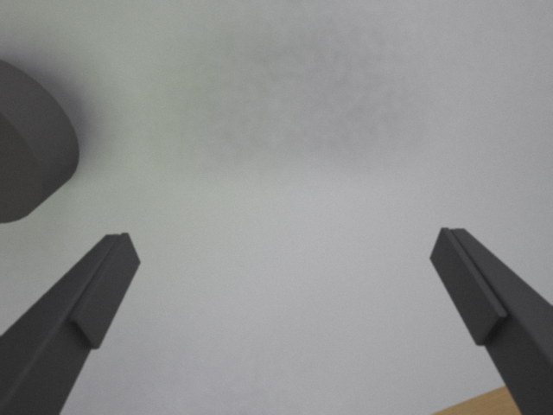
Q: Assess if the point at (397, 375) is at a larger distance from the camera than the point at (526, 115). Answer in JSON.
A: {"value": true}
Q: Camera-to-point at (79, 230) range? Report lengths in centimeters. Answer in JSON.
A: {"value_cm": 14.6}
Q: In this image, which is closer: the point at (247, 48) or the point at (461, 342)? Answer in JSON.
A: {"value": "point at (247, 48)"}
Q: How far from the camera would you say the point at (298, 13) is? Report lengths in centimeters. Answer in JSON.
A: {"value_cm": 9.5}
Q: Is the point at (286, 408) less than 10 cm away from where the picture was taken? Answer in JSON.
A: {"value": false}
Q: So how far is the point at (247, 48) from the point at (79, 230)? Report lengths in centimeters. Answer in JSON.
A: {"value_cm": 11.4}
Q: how far apart the point at (298, 13) and the point at (461, 342)
Report lengths in centimeters. Answer in JSON.
A: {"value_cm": 20.6}
